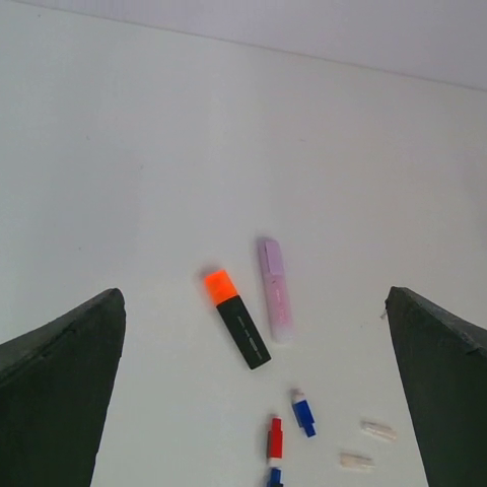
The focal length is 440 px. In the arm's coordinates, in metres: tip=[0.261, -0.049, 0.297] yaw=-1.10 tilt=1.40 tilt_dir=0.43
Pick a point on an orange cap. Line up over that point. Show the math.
Orange cap: at (217, 281)
Going straight down, the gripper lands at: (175, 417)
Error right in the image ≈ 0.029 m
Error up in the image ≈ 0.132 m
Image right, in the arm's axes = (cos(yaw), sin(yaw)) = (cos(-1.10), sin(-1.10)) = (0.454, -0.891)
Image up, in the arm's axes = (-sin(yaw), cos(yaw)) = (0.891, 0.454)
Move = error right * image right + error up * image up = 0.029 * (0.454, -0.891) + 0.132 * (0.891, 0.454) = (0.131, 0.034) m
Target = tip + move = (0.261, -0.049) + (0.131, 0.034) = (0.392, -0.015) m
Distance to move = sqrt(0.131^2 + 0.034^2) = 0.135 m
Lined up before the move (within 0.02 m)? 0.135 >= 0.02, so no
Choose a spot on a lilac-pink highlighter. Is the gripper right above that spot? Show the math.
Lilac-pink highlighter: at (268, 246)
Going straight down, the gripper lands at: (175, 417)
Error right in the image ≈ 0.085 m
Error up in the image ≈ 0.185 m
Image right, in the arm's axes = (cos(yaw), sin(yaw)) = (cos(-1.10), sin(-1.10)) = (0.454, -0.891)
Image up, in the arm's axes = (-sin(yaw), cos(yaw)) = (0.891, 0.454)
Move = error right * image right + error up * image up = 0.085 * (0.454, -0.891) + 0.185 * (0.891, 0.454) = (0.203, 0.008) m
Target = tip + move = (0.261, -0.049) + (0.203, 0.008) = (0.464, -0.041) m
Distance to move = sqrt(0.203^2 + 0.008^2) = 0.203 m
Lined up (within 0.02 m)? 0.203 >= 0.02, so no
